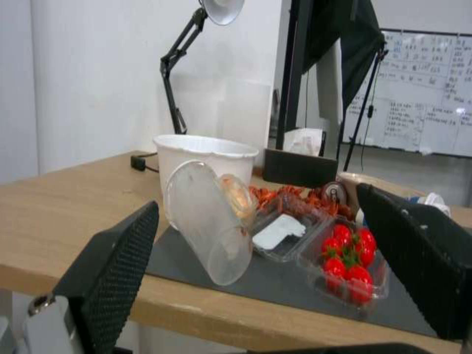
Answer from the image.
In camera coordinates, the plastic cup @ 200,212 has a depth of 27.8 cm.
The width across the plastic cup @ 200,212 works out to 6.5 cm.
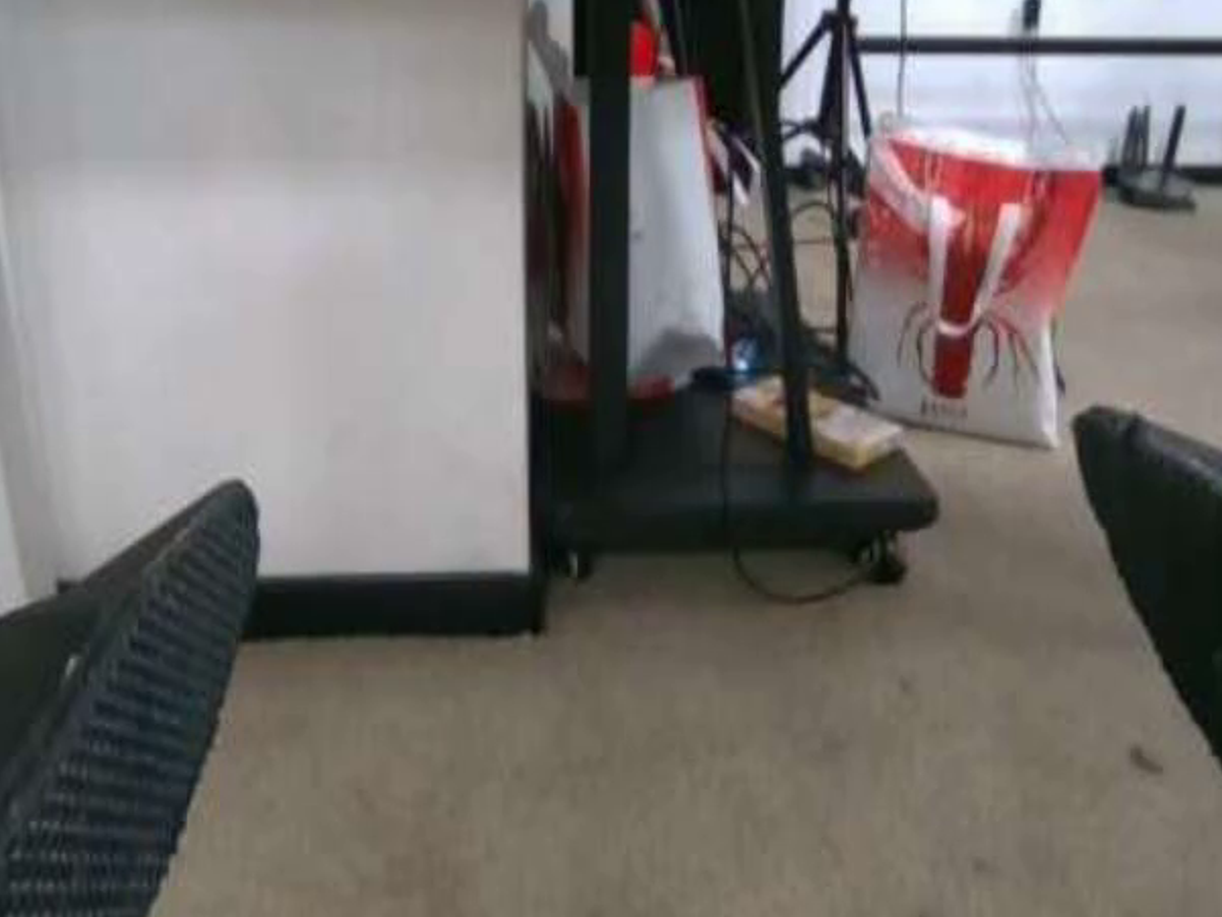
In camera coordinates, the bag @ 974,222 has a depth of 127.0 cm.
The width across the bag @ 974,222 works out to 25.0 cm.
